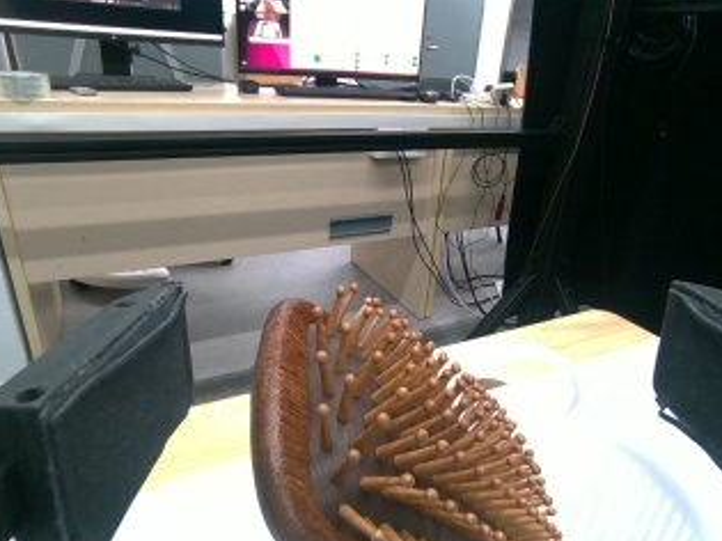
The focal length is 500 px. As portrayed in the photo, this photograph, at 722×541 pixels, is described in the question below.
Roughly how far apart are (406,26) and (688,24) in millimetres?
811

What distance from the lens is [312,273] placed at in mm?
2050

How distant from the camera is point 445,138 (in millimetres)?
1149

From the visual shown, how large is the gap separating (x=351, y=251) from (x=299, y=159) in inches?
33.98

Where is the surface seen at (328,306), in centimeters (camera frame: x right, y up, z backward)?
(-11.6, -12.9, -180.4)

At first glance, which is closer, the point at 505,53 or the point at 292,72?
the point at 292,72

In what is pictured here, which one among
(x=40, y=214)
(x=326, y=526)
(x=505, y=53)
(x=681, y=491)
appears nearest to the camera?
(x=326, y=526)

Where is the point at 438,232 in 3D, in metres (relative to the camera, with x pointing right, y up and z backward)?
(0.256, 0.124, -1.632)

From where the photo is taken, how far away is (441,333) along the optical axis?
5.437 feet

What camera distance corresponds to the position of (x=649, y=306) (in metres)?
1.414

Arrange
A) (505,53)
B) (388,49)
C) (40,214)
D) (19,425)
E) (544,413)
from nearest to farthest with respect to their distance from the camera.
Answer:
(19,425) < (544,413) < (40,214) < (388,49) < (505,53)

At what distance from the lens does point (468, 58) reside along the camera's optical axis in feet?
14.599

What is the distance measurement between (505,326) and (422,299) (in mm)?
315

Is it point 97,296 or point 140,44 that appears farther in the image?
point 97,296

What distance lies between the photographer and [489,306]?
1.817 metres

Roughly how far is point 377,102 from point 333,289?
0.763 m

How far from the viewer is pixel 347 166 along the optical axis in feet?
4.622

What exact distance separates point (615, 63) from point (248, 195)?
0.998 meters

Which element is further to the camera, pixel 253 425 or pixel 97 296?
pixel 97 296

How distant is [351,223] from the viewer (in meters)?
1.506

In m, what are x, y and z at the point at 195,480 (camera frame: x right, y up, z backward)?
(-0.105, -0.134, -0.315)

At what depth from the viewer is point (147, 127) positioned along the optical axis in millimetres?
1118

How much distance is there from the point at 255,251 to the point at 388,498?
1347mm
